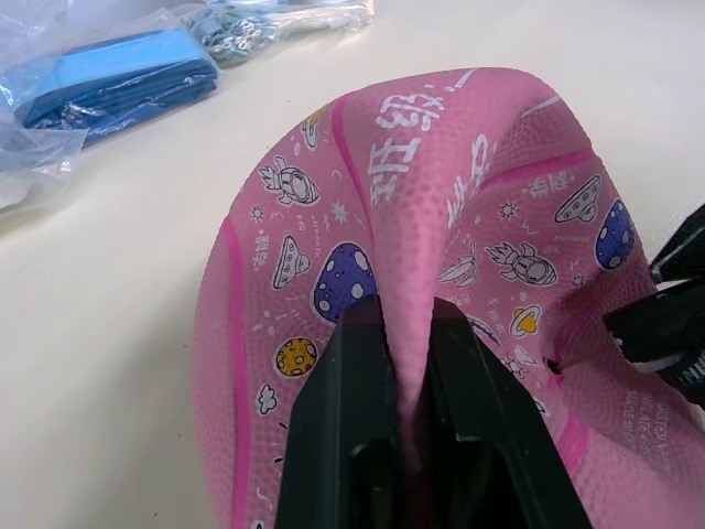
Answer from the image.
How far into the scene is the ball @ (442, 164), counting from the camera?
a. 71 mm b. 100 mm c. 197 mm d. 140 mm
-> a.
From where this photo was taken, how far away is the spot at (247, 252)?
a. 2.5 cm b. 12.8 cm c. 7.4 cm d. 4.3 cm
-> b.
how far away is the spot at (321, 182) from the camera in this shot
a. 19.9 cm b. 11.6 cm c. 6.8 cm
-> b.
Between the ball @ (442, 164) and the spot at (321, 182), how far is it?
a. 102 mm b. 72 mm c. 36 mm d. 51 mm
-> d.
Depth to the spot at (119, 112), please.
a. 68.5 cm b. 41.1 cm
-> b.
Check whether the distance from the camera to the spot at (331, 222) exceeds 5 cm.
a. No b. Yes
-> b.
